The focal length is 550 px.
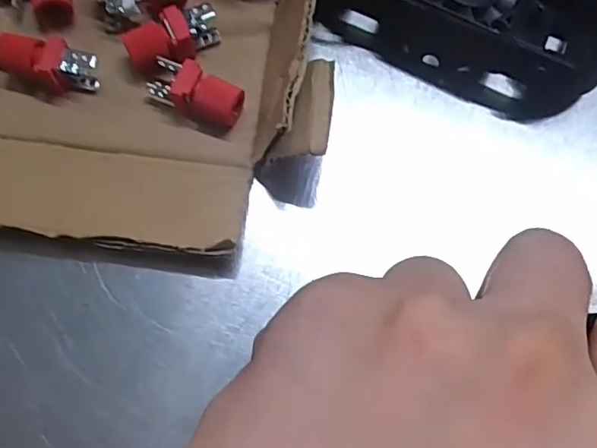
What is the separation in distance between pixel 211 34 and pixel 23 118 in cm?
7.4

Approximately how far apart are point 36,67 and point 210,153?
2.59 inches

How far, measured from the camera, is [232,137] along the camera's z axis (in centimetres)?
19.6

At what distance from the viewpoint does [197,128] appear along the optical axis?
0.197 metres

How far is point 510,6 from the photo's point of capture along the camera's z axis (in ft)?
0.655

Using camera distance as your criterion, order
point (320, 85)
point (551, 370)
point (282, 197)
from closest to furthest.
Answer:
point (551, 370)
point (320, 85)
point (282, 197)

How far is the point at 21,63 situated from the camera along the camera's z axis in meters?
0.188

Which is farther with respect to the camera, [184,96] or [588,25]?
[588,25]

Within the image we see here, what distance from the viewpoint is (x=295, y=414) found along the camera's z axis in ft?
0.337

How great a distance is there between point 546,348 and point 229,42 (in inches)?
6.20

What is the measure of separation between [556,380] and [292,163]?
0.125 m

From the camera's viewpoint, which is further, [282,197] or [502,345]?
[282,197]

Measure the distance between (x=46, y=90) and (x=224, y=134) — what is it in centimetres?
6.6

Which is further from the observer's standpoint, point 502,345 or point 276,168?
point 276,168

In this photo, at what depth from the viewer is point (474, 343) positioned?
99mm

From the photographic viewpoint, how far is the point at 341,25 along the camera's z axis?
0.213 m

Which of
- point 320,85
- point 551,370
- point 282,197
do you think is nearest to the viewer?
point 551,370

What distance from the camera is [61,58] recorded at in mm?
190

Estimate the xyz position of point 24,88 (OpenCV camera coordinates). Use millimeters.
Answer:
(-99, -49, 200)

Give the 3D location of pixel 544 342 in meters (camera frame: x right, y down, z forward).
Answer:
(0.044, 0.021, 0.099)

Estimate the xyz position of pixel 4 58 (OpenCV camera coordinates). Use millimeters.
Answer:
(-99, -56, 188)

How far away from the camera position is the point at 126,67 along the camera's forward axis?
20.1cm
